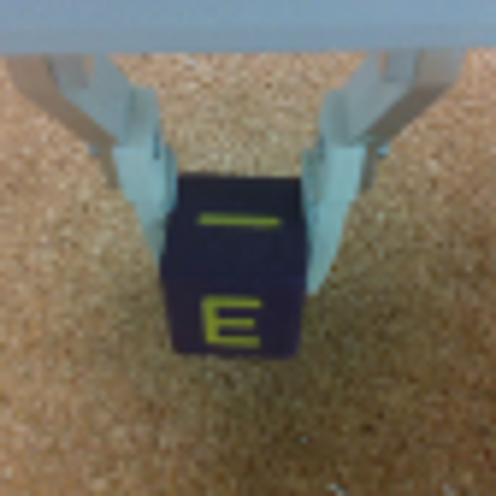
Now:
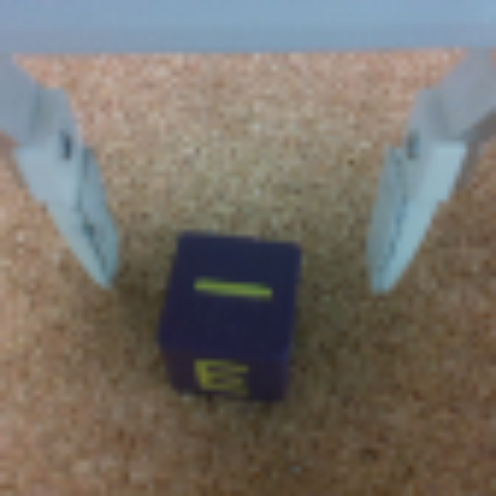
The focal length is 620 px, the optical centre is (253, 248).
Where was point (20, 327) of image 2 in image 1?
[65, 312]
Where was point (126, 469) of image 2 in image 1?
[156, 435]
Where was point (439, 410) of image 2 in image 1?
[432, 392]
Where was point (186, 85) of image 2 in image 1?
[212, 101]
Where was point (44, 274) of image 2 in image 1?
[86, 267]
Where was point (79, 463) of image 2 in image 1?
[115, 429]
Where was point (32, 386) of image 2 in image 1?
[74, 363]
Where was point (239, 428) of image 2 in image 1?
[253, 403]
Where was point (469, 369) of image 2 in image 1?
[459, 357]
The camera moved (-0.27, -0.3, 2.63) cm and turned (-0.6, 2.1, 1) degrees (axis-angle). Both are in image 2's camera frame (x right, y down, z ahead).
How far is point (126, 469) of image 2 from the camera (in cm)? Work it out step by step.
Match in image 1: (156, 435)
Lens distortion: small
With the camera's turn undone = (156, 435) rotated by (0.6, -2.1, -1) degrees = (136, 431)
Shift in y = 431 - 469 = -38 px
Pixels from centre = 431 - 248 = 183 px
Depth = (focal length × move down - pixels from centre × move ahead) / shift = (620 × (-0.3) - 183 × 2.63) / (-38) = (-186 - 481.29) / (-38) = -667.29 / (-38) = 17.6 cm
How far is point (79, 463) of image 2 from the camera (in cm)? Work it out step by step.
Match in image 1: (115, 429)
Lens distortion: small
With the camera's turn undone = (115, 429) rotated by (0.6, -2.1, -1) degrees = (95, 426)
Shift in y = 426 - 463 = -37 px
Pixels from centre = 426 - 248 = 178 px
Depth = (focal length × move down - pixels from centre × move ahead) / shift = (620 × (-0.3) - 178 × 2.63) / (-37) = (-186 - 468.14) / (-37) = -654.14 / (-37) = 17.7 cm
